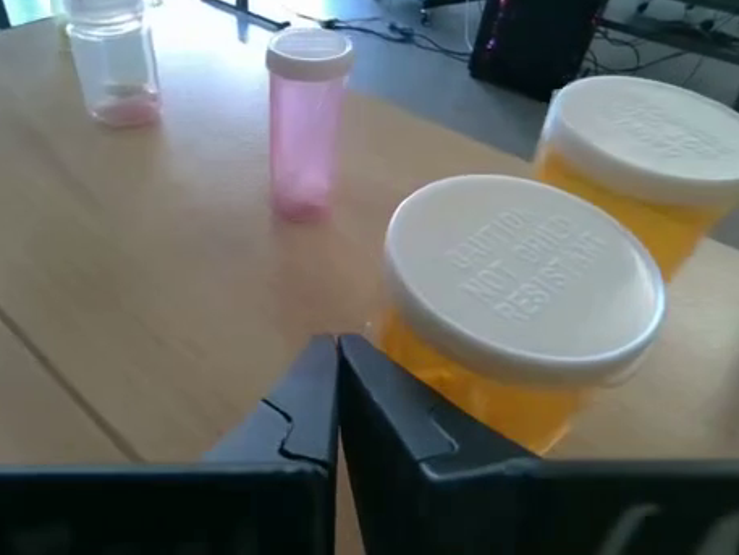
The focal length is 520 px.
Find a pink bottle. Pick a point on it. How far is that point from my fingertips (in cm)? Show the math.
Where the fingertips would meet: pixel (345, 354), depth ≈ 10.9 cm
Pink bottle: pixel (304, 122), depth ≈ 16.5 cm
Forward = object depth − fingertip depth = 16.5 − 10.9 = 5.6 cm
Right of the fingertips ≈ -0.7 cm
Down from the fingertips ≈ -6.4 cm
Straight-line distance = √(forward² + right² + down²) = √(5.6² + (-0.7)² + (-6.4)²) = 8.5 cm
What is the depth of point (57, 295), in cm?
16.3
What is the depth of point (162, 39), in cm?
31.2
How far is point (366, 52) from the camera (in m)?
2.766
